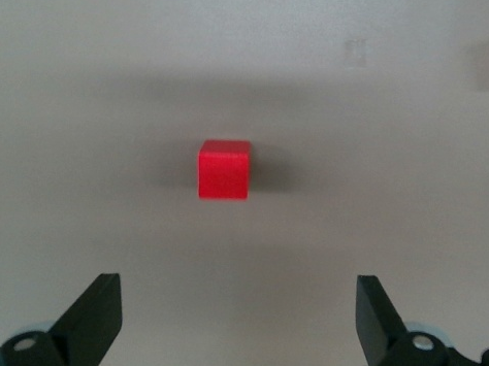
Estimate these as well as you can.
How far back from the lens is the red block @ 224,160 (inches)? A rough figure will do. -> Estimated at 15 inches.
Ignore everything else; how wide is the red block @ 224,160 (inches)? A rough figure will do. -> Best guess: 2 inches.
